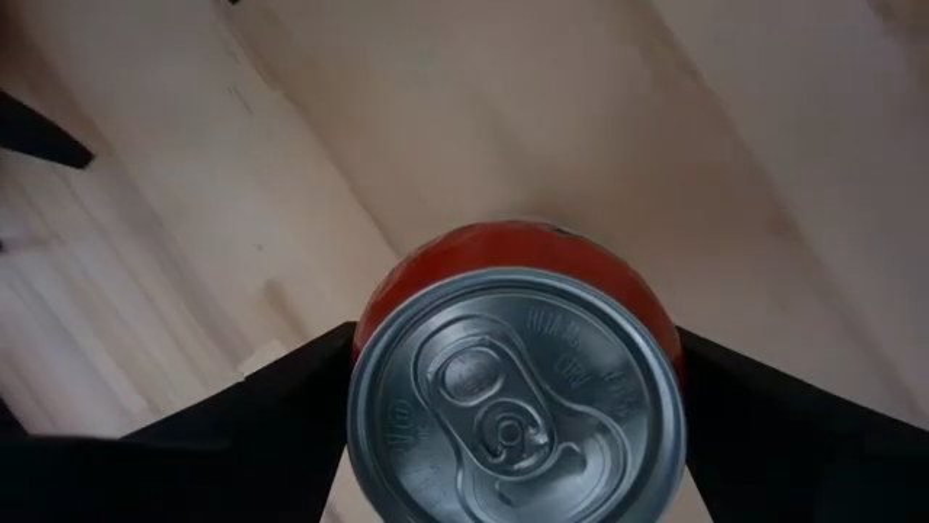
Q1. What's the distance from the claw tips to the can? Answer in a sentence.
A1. The can lies roughly 1.2 inches from the fingertips.

